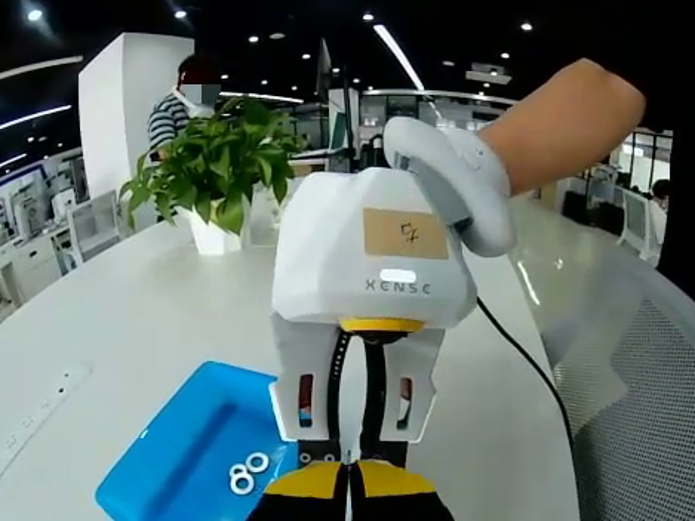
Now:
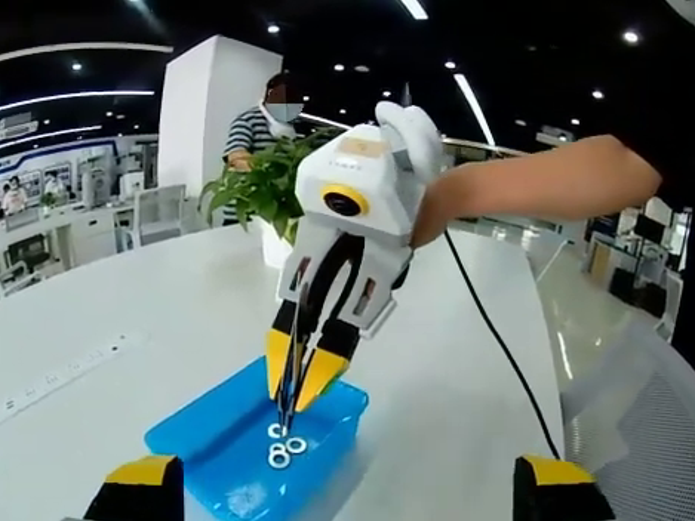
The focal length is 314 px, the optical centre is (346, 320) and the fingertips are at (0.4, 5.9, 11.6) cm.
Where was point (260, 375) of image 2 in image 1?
[207, 385]
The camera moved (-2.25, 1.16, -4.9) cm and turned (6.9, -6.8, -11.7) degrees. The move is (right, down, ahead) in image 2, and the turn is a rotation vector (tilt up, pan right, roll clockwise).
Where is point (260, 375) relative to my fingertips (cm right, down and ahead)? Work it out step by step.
Same point in image 1: (207, 385)
Lens distortion: too large to triangulate
Estimated depth ≈ 31.2 cm
Right of the camera ≈ -9.0 cm
Down from the camera ≈ 5.7 cm
From the fingertips = (right, down, depth) - fingertips = (-9.0, 5.7, 31.2) - (0.4, 5.9, 11.6) = (-9.4, -0.2, 19.6) cm
Would closing now pinch that exact spot? no
